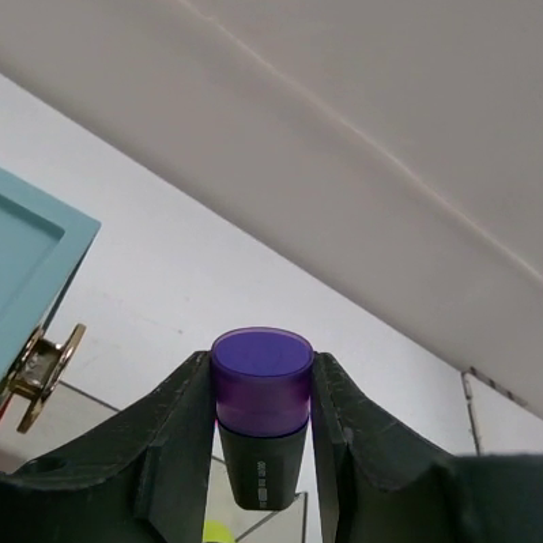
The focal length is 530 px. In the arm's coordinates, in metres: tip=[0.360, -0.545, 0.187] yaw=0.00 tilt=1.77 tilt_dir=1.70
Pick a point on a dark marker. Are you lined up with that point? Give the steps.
Dark marker: at (260, 380)
Where the gripper would land if lowered straight down: (260, 362)
Offset right in the picture: about -0.006 m
Offset up in the picture: about -0.019 m
Picture right, in the arm's axes = (cos(yaw), sin(yaw)) = (cos(0.00), sin(0.00)) = (1.000, 0.000)
Picture up, in the arm's axes = (-sin(yaw), cos(yaw)) = (0.000, 1.000)
Move = offset right * picture right + offset up * picture up = -0.006 * (1.000, 0.000) + (-0.019) * (0.000, 1.000) = (-0.006, -0.019) m
New position = tip + move = (0.360, -0.545) + (-0.006, -0.019) = (0.354, -0.564) m
Length of the move = sqrt((-0.006)^2 + (-0.019)^2) = 0.01992 m
Lined up (within 0.02 m)? 0.01992 < 0.02, so yes
